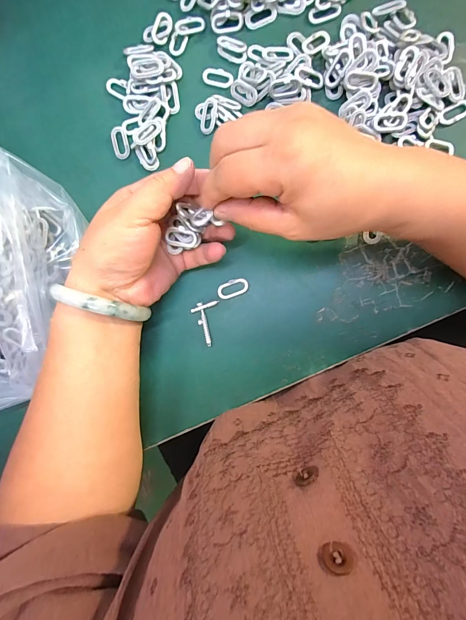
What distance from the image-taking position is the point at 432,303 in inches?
10.08

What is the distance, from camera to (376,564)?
0.132 meters

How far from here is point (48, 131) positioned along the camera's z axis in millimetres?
283

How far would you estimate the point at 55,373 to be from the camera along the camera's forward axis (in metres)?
0.208

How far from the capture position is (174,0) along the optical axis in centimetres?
27.4

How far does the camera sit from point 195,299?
0.873ft

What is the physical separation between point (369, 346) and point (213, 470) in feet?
0.509

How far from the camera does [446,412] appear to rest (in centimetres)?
15.7

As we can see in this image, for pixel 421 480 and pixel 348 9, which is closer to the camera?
pixel 421 480

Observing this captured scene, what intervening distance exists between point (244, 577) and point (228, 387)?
0.455 feet

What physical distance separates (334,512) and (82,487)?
160mm

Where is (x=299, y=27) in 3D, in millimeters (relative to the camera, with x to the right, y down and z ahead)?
(56, -239, 266)

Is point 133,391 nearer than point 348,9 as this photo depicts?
Yes

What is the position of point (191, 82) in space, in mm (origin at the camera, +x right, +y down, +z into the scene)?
(-36, -197, 273)

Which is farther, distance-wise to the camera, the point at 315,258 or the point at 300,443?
the point at 315,258

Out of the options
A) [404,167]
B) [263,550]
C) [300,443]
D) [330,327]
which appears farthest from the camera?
[330,327]

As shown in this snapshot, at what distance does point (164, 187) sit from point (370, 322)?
0.189 m

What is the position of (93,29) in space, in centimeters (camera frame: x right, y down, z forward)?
(-12.5, -25.0, 28.0)

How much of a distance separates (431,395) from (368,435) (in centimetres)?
4.0

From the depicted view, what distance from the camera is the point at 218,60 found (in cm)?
27.0

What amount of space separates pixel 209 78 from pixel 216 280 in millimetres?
175

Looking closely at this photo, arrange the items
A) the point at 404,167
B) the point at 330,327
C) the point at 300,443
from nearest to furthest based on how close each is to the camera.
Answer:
the point at 404,167 → the point at 300,443 → the point at 330,327

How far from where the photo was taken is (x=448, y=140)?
0.825 feet
